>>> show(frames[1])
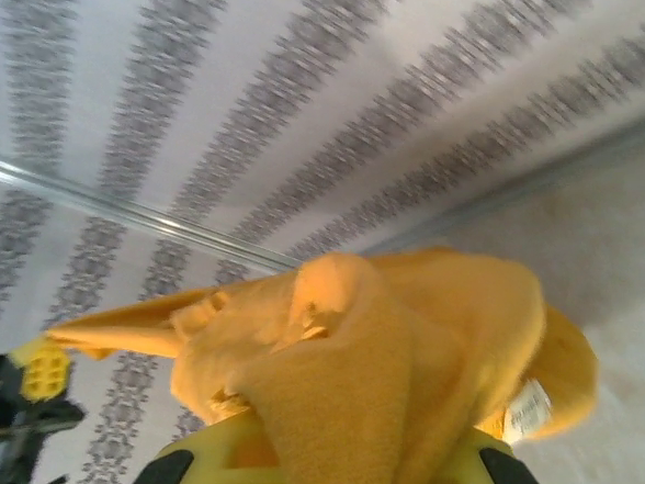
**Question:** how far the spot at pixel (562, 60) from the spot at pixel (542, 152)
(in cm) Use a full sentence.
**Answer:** The vector from the spot at pixel (562, 60) to the spot at pixel (542, 152) has a length of 15.0 centimeters.

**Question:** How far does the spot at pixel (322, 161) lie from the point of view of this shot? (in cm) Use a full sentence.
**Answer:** The camera is separated from the spot at pixel (322, 161) by 65.6 centimeters.

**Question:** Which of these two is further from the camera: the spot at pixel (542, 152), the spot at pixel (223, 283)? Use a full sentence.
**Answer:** Of the spot at pixel (542, 152) and the spot at pixel (223, 283), the camera is farther from the spot at pixel (223, 283).

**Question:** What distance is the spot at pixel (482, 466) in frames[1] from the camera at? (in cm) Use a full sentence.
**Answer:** Looking through the camera, the spot at pixel (482, 466) in frames[1] is about 5.9 centimeters away.

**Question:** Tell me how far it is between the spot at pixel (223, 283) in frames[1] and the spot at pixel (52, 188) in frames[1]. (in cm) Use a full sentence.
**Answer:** The actual distance between the spot at pixel (223, 283) in frames[1] and the spot at pixel (52, 188) in frames[1] is close to 37.3 centimeters.

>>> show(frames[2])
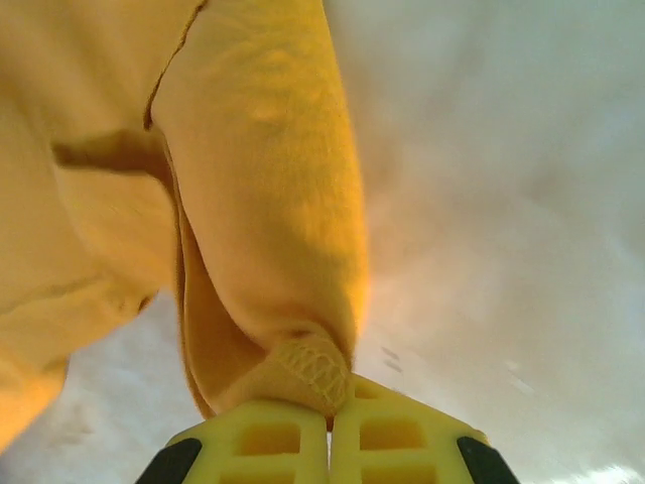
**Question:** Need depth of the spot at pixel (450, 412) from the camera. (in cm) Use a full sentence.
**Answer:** The distance from the camera to the spot at pixel (450, 412) is 13.0 centimeters.

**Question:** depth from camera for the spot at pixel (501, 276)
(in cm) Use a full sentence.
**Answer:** The distance from the camera to the spot at pixel (501, 276) is 11.8 centimeters.

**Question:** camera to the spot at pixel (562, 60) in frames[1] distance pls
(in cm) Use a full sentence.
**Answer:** Seen from the camera, the spot at pixel (562, 60) in frames[1] lies at a depth of 43.3 centimeters.

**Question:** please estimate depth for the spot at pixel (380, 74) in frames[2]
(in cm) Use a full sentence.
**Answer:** The range from the camera to the spot at pixel (380, 74) in frames[2] is 13.5 centimeters.

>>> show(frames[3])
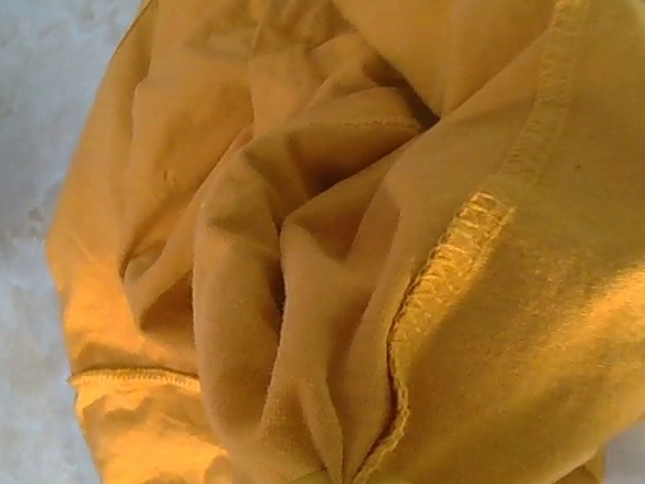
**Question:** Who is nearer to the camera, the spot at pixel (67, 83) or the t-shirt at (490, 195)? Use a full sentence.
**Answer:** Of the two, the spot at pixel (67, 83) and the t-shirt at (490, 195), the one nearest the camera is the t-shirt at (490, 195).

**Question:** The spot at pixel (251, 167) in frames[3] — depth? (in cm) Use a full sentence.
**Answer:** Relative to the camera, the spot at pixel (251, 167) in frames[3] sits at a depth of 18.2 centimeters.

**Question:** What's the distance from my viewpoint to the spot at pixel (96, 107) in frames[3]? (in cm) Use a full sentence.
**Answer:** Relative to the camera, the spot at pixel (96, 107) in frames[3] sits at a depth of 29.6 centimeters.

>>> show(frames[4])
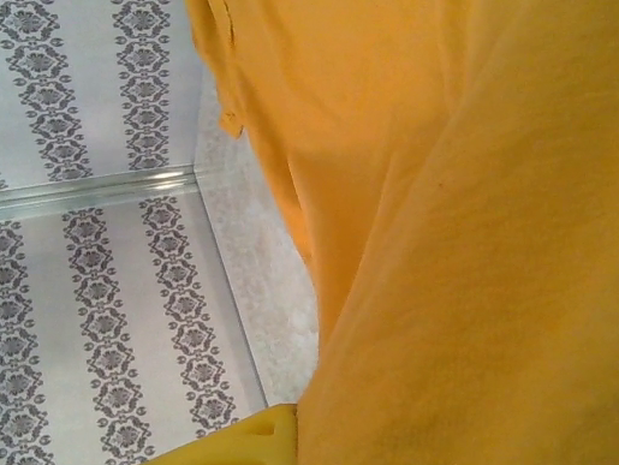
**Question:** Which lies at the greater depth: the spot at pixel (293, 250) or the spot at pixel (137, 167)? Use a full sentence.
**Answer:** In terms of distance to the camera, between the spot at pixel (293, 250) and the spot at pixel (137, 167) the larger belongs to the spot at pixel (137, 167).

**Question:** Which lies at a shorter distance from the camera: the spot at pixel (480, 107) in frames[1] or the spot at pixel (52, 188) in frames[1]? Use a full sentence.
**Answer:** For the spot at pixel (480, 107) in frames[1] versus the spot at pixel (52, 188) in frames[1], closer to the camera is the spot at pixel (480, 107) in frames[1].

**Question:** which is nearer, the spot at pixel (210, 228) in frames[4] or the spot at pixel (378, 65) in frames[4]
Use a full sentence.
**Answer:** Comparing the spot at pixel (210, 228) in frames[4] with the spot at pixel (378, 65) in frames[4], the nearer to the camera is the spot at pixel (378, 65) in frames[4].

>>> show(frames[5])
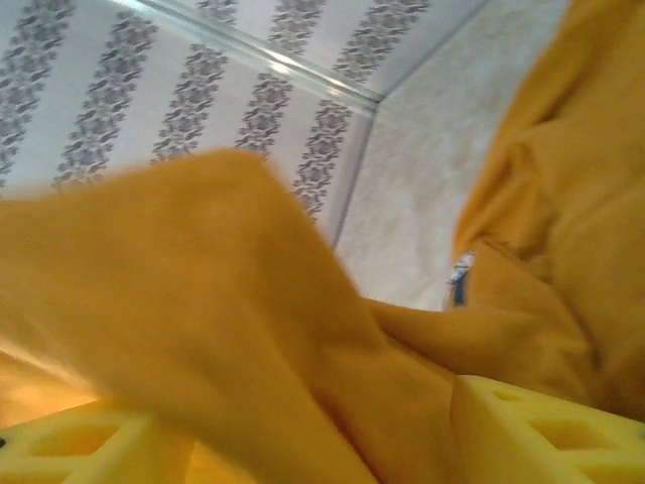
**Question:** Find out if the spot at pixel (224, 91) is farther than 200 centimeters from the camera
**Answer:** no

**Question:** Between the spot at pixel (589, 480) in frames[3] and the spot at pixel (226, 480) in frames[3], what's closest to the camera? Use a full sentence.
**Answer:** Of the spot at pixel (589, 480) in frames[3] and the spot at pixel (226, 480) in frames[3], nearest the camera position is the spot at pixel (589, 480) in frames[3].

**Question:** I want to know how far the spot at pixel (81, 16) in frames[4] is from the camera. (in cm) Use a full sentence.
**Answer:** The camera's distance to the spot at pixel (81, 16) in frames[4] comes out to 56.8 centimeters.

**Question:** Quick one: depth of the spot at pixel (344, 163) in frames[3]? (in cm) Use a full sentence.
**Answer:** The distance from the camera to the spot at pixel (344, 163) in frames[3] is 18.5 centimeters.

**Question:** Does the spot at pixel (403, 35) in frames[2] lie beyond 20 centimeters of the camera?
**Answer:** no

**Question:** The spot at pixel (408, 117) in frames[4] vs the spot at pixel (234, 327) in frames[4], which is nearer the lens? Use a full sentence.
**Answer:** Between the spot at pixel (408, 117) in frames[4] and the spot at pixel (234, 327) in frames[4], the one closer to the camera is the spot at pixel (408, 117) in frames[4].

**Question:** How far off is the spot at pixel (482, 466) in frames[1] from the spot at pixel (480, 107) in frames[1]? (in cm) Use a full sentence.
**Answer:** The distance from the spot at pixel (480, 107) in frames[1] to the spot at pixel (482, 466) in frames[1] is 51.7 centimeters.

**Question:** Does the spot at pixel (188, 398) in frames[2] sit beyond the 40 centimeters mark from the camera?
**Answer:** no

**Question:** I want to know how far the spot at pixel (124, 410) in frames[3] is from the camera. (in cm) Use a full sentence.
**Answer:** The spot at pixel (124, 410) in frames[3] has a depth from the camera of 28.4 centimeters.

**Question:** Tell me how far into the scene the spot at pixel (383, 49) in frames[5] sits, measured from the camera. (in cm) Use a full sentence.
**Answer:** The spot at pixel (383, 49) in frames[5] has a depth from the camera of 67.4 centimeters.

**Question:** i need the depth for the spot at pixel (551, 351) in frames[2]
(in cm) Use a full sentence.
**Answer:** From the lens, the spot at pixel (551, 351) in frames[2] is about 11.2 centimeters away.

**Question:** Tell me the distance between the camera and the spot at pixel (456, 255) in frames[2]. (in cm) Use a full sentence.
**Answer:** The camera is separated from the spot at pixel (456, 255) in frames[2] by 12.5 centimeters.

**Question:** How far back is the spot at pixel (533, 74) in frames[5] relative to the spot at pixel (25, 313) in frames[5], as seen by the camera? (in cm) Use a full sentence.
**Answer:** The extra depth of the spot at pixel (533, 74) in frames[5] over the spot at pixel (25, 313) in frames[5] is 20.3 centimeters.

